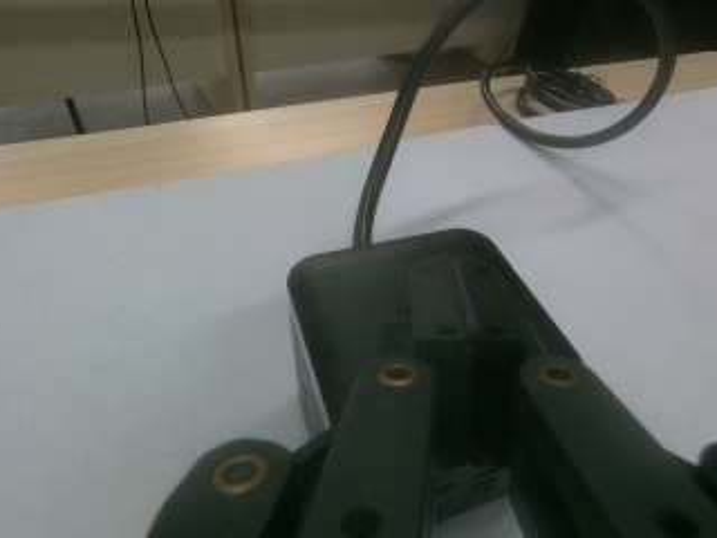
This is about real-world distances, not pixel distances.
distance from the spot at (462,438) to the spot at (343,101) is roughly 32.0cm
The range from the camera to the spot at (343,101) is 36.1cm.
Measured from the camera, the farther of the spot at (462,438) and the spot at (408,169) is the spot at (408,169).
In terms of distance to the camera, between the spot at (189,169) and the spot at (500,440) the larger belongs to the spot at (189,169).
